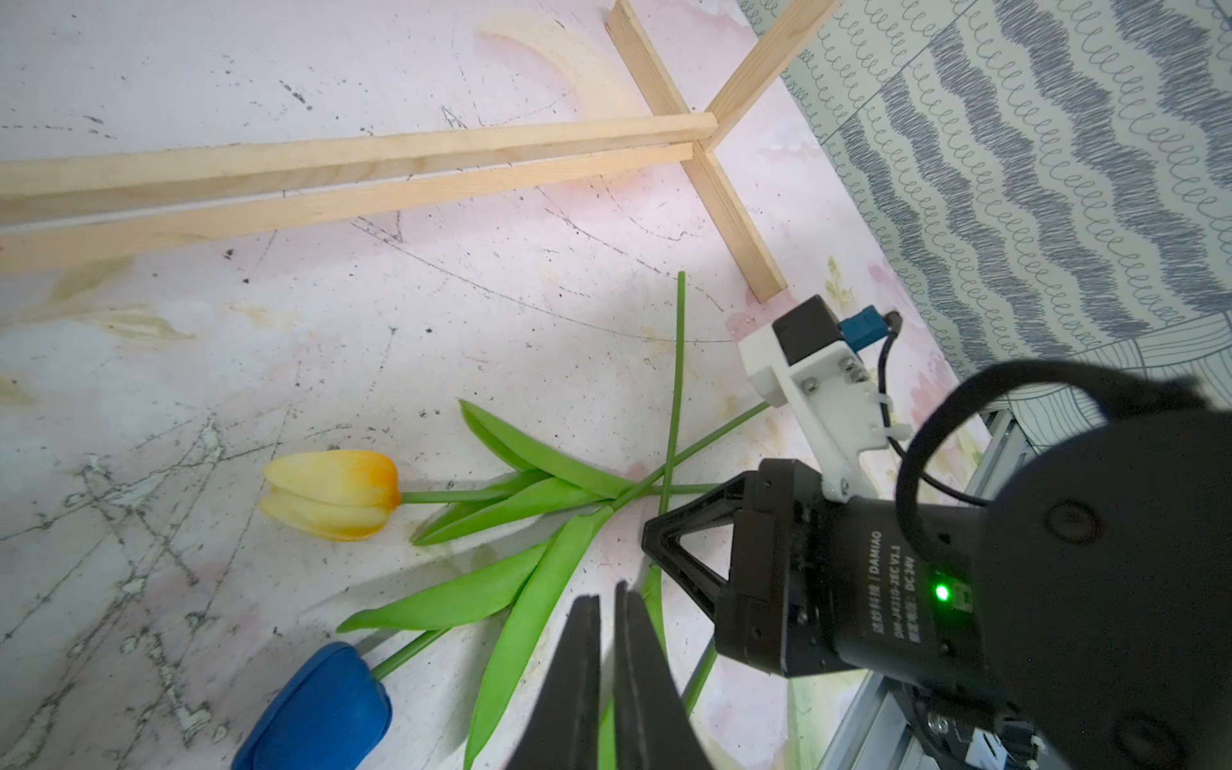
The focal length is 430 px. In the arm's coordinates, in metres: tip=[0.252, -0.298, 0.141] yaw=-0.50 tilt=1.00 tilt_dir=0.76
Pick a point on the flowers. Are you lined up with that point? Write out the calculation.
Flowers: at (532, 497)
Where the gripper would land if it went straight down: (494, 611)
Gap right in the image: about 0.013 m
Gap up in the image: about 0.047 m
Image right, in the arm's axes = (cos(yaw), sin(yaw)) = (cos(-0.50), sin(-0.50)) = (0.878, -0.479)
Image up, in the arm's axes = (-sin(yaw), cos(yaw)) = (0.479, 0.878)
Move = gap right * image right + gap up * image up = 0.013 * (0.878, -0.479) + 0.047 * (0.479, 0.878) = (0.034, 0.035) m
Goal = tip + move = (0.252, -0.298) + (0.034, 0.035) = (0.286, -0.263) m
Distance to move = sqrt(0.034^2 + 0.035^2) = 0.049 m
Lined up (within 0.02 m)? 0.049 >= 0.02, so no
